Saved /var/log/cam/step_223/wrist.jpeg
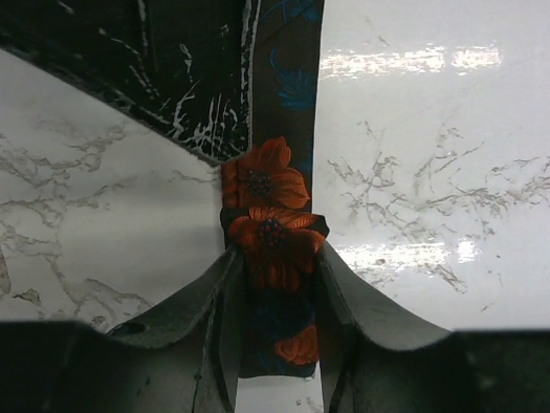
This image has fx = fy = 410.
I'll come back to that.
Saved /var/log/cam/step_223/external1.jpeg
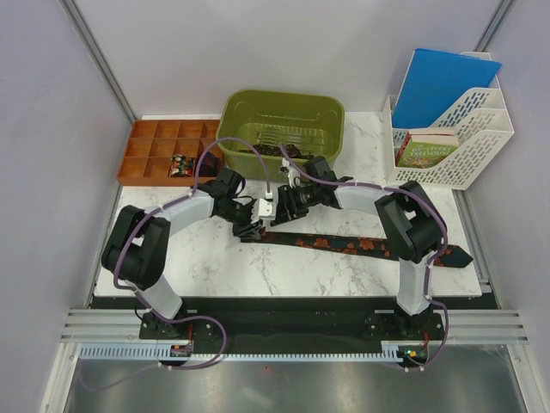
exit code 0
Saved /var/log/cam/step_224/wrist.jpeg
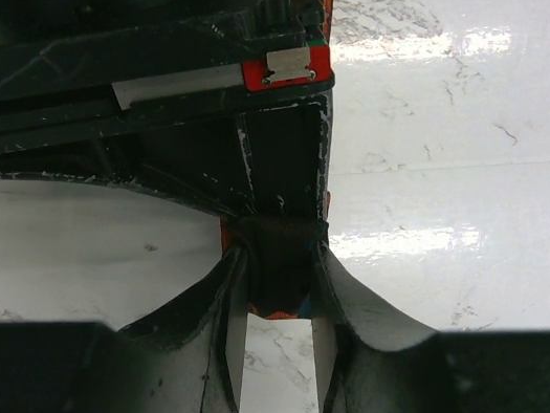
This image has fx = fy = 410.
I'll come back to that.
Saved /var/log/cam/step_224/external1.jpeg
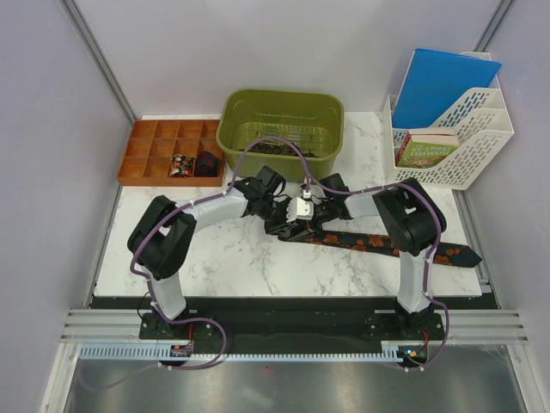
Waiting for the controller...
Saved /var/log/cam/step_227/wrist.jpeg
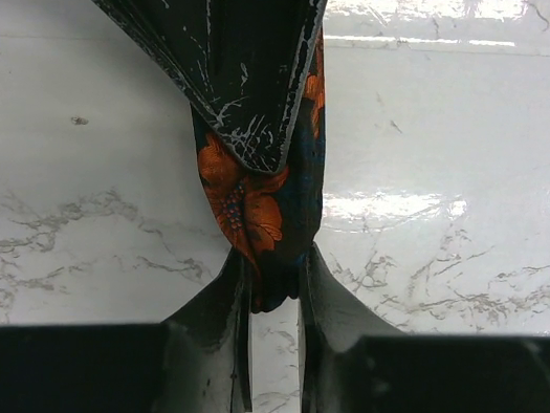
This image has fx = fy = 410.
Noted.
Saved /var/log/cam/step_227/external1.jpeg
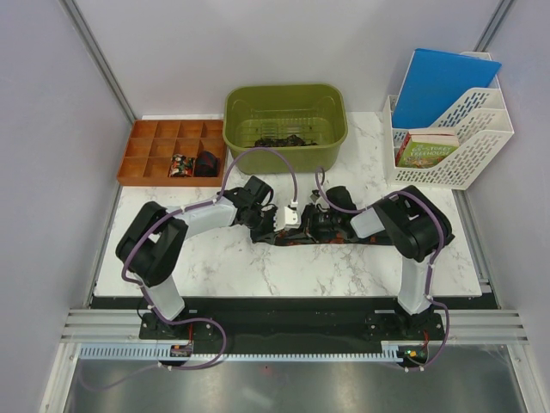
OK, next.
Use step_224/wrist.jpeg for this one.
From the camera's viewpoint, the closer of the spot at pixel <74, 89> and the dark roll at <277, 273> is the spot at pixel <74, 89>.
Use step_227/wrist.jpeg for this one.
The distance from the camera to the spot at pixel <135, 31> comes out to 9.3 centimetres.
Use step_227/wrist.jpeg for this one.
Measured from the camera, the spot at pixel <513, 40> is 13.9 centimetres away.
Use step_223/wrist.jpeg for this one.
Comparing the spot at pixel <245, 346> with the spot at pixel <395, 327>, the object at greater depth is the spot at pixel <245, 346>.
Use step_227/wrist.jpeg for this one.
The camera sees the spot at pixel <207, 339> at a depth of 7.1 centimetres.
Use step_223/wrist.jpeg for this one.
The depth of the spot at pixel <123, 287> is 18.3 centimetres.
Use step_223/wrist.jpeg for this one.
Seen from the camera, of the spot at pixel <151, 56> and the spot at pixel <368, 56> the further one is the spot at pixel <368, 56>.
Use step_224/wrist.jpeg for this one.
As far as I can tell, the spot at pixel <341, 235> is 18.1 centimetres from the camera.
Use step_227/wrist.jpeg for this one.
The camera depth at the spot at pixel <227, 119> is 10.7 centimetres.
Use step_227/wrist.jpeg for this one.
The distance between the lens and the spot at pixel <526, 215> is 15.7 centimetres.
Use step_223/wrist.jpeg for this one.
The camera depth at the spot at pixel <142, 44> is 8.0 centimetres.
